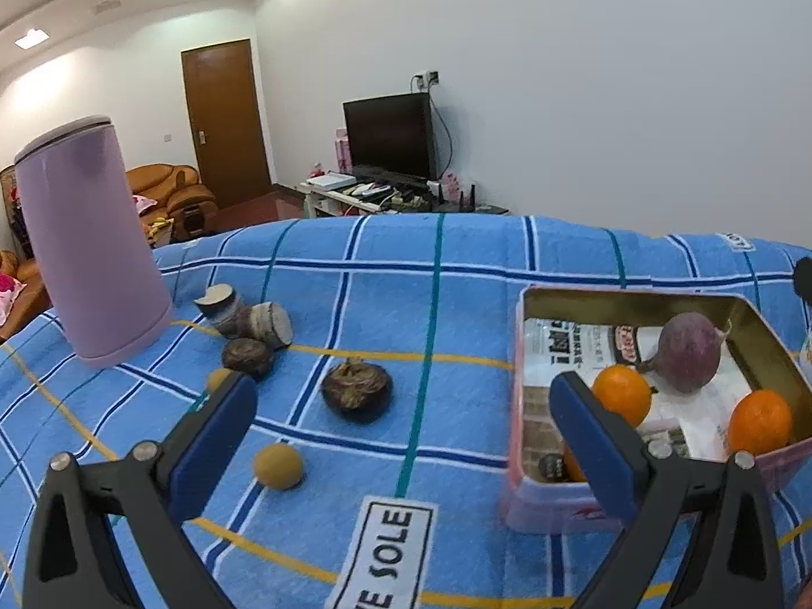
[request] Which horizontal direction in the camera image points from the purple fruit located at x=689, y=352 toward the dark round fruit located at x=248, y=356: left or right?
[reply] Left
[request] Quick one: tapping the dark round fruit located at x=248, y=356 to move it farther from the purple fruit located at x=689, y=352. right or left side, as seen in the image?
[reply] Right
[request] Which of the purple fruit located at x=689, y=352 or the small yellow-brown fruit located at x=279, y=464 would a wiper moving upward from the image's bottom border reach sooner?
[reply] The small yellow-brown fruit
